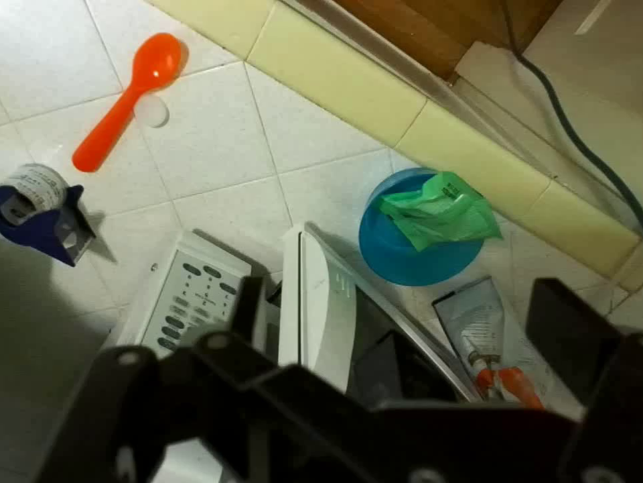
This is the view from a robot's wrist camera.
The spot at (571,254) has a depth from the camera of 54 cm.
From the lens, the tape dispenser at (37,211) is about 42 cm away.
The spot at (576,373) and the spot at (243,124) differ in depth, and the closer of them is the spot at (576,373).
Of the spot at (439,149) and the spot at (599,323), the more remote from the camera is the spot at (439,149).
Between the tape dispenser at (37,211) and the spot at (576,373), the distance is 43 cm.
